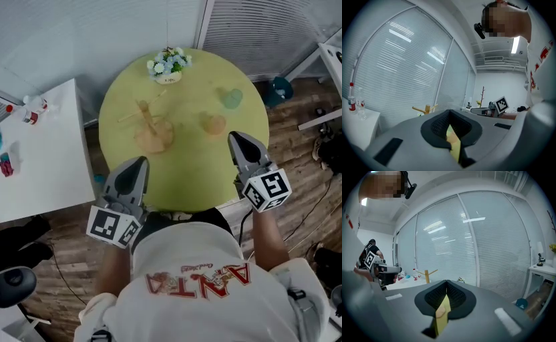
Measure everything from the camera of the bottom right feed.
The 3D distance between the small mug tree at pixel (426,275) and the surface at (420,262) comes to 767 mm.
The additional distance from the camera to the surface at (420,262), beyond the small mug tree at pixel (426,275), is 635 mm.
A string stretched from the surface at (438,265) to the surface at (419,281) would measure 420 mm.
By my estimate, the surface at (437,221) is 783 mm from the camera.
Taking depth into account, the surface at (423,261) and the surface at (437,221) are 765 mm apart.
Between the surface at (423,261) and the surface at (457,211), the one that comes first in depth is the surface at (457,211).
